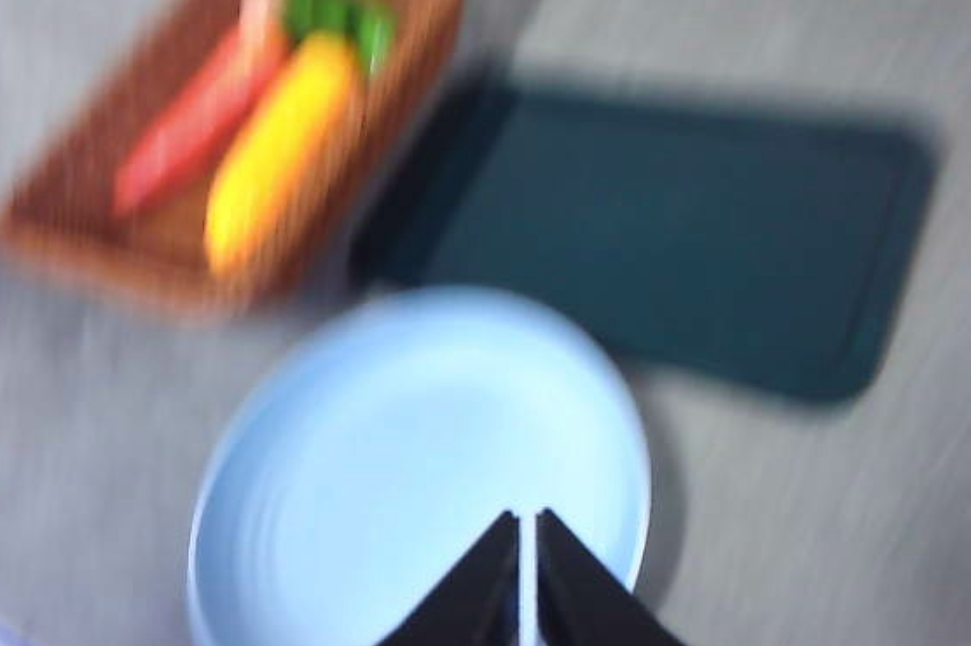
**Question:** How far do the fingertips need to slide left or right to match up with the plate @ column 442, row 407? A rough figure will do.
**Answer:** Left: 0.04m.

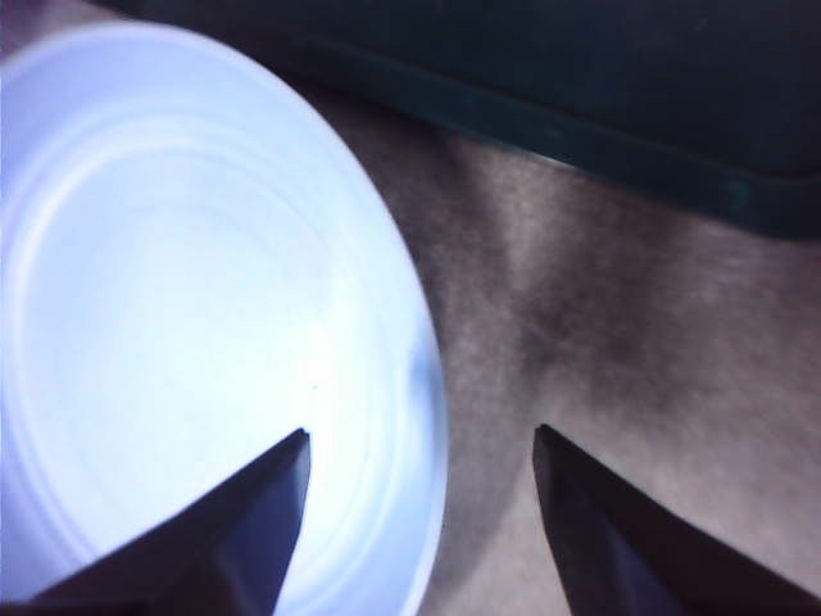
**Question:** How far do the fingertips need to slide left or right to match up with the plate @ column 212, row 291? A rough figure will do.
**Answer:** Left: 0.06m.

